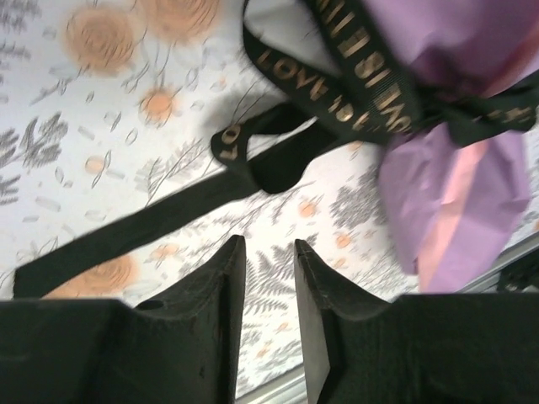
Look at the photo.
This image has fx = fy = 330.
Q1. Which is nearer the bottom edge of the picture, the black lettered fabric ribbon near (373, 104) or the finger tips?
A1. the finger tips

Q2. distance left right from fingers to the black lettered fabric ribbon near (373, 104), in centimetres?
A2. 5 centimetres right

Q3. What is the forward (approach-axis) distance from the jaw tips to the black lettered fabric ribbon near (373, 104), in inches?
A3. roughly 2 inches

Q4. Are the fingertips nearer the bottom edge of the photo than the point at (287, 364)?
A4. no

